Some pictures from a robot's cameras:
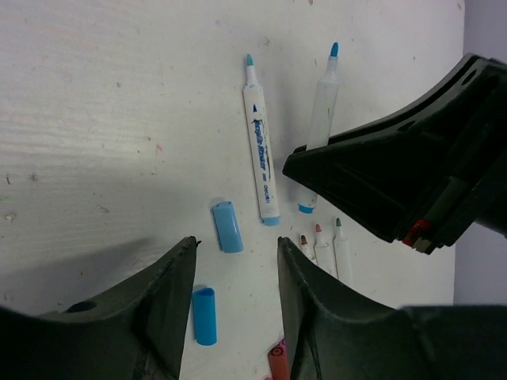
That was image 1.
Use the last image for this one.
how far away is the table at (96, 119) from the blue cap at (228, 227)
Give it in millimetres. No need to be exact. approximately 90mm
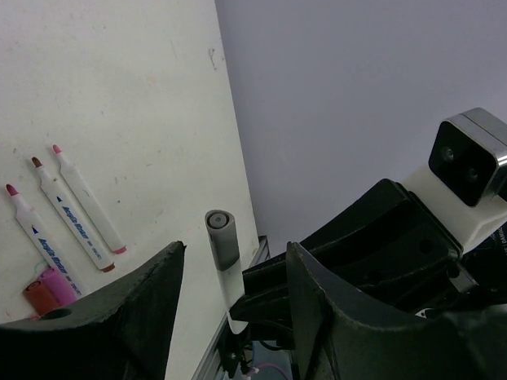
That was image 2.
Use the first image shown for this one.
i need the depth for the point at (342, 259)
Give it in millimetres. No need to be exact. approximately 292mm
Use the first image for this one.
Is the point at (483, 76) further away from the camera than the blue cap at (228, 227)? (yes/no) no
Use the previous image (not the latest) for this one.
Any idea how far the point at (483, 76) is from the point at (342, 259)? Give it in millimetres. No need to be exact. approximately 198mm
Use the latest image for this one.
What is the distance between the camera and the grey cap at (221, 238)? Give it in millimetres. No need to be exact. approximately 130mm
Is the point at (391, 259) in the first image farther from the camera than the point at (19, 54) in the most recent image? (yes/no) yes
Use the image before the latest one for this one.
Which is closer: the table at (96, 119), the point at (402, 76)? the table at (96, 119)
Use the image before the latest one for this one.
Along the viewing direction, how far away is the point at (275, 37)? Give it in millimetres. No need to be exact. approximately 218mm
